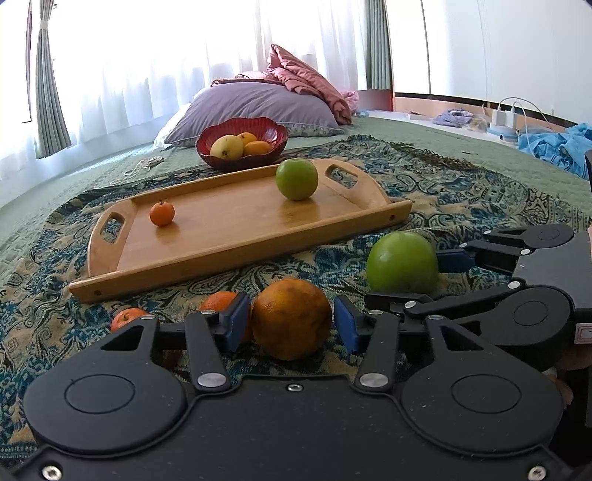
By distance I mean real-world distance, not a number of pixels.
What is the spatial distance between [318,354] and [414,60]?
68.14 inches

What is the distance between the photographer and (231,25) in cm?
128.3

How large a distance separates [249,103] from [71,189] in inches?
29.18

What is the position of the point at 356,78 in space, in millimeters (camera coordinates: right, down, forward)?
(423, -1060, 1657)

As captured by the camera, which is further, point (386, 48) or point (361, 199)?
point (386, 48)

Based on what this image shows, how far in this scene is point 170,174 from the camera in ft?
1.83

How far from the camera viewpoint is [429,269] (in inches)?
7.13

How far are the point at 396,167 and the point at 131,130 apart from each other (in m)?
1.60

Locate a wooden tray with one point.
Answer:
[222, 237]

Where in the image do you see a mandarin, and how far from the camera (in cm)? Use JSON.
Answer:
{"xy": [162, 214], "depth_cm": 32.4}

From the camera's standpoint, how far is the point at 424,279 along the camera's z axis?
17.9 cm

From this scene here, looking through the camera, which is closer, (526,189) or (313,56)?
(526,189)

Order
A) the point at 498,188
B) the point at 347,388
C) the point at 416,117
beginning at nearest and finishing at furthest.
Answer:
the point at 347,388 < the point at 498,188 < the point at 416,117

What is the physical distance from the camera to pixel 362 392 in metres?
0.06

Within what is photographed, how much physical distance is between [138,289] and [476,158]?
0.72 m

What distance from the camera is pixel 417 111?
1.44 m

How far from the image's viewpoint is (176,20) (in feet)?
3.83

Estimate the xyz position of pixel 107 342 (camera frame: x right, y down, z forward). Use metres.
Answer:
(-0.061, 0.035, 0.069)

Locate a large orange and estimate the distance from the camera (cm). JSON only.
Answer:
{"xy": [291, 319], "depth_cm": 13.5}

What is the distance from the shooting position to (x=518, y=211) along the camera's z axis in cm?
30.2
